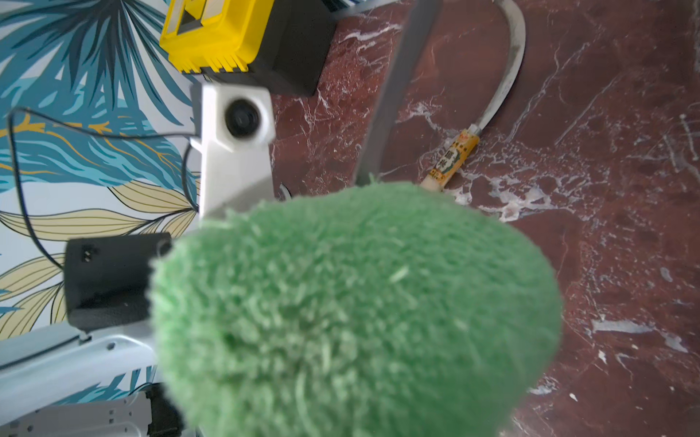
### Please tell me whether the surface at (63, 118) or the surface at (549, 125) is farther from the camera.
surface at (63, 118)

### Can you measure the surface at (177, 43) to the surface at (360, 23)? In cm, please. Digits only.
34.6

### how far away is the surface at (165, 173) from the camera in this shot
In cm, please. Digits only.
62.3

